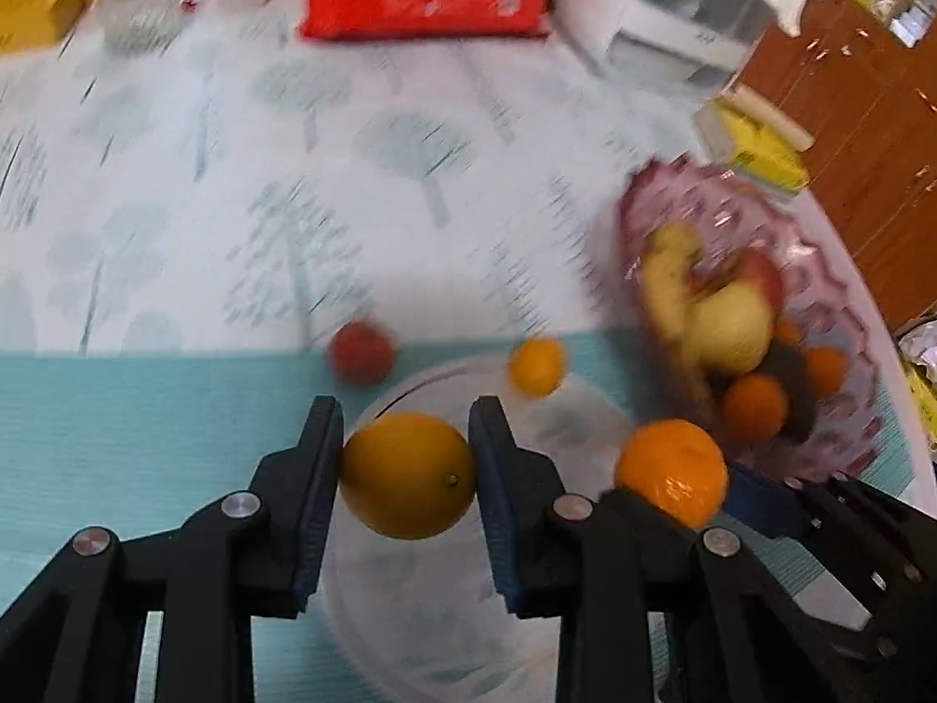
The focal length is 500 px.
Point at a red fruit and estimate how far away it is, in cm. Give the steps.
Location: (363, 353)
Edges: (333, 337), (390, 372)
Span in pixels = sqrt((390 - 333)^2 + (372 - 337)^2) = 67 px
Physical span: about 3.3 cm
Distance from the camera = focal length * physical span / span in pixels = 500 * 3.3 / 67 = 24.6 cm
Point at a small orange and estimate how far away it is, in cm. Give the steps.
Location: (535, 365)
Edges: (537, 337), (537, 398)
Span in pixels = 398 - 337 = 61 px
Physical span: about 3.3 cm
Distance from the camera = focal length * physical span / span in pixels = 500 * 3.3 / 61 = 27.0 cm
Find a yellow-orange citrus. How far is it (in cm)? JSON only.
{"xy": [408, 475], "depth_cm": 9.8}
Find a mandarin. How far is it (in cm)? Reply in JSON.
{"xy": [672, 471], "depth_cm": 13.0}
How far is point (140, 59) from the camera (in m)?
0.389
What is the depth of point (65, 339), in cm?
23.4
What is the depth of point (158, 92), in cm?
36.4
